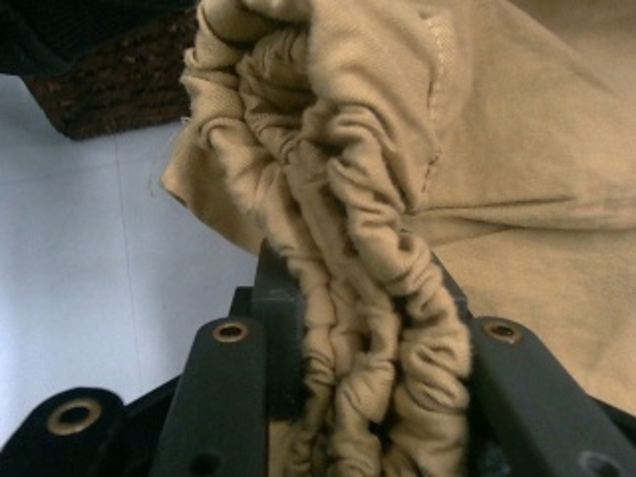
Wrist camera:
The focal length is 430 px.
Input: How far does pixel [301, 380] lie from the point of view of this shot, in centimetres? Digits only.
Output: 7.9
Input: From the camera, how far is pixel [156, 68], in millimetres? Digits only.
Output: 236
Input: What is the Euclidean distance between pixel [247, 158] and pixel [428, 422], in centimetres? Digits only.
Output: 5.7
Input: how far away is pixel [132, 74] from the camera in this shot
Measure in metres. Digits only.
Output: 0.235
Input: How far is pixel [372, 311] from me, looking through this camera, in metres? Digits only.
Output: 0.075
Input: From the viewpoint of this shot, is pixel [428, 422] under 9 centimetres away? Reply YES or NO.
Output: YES
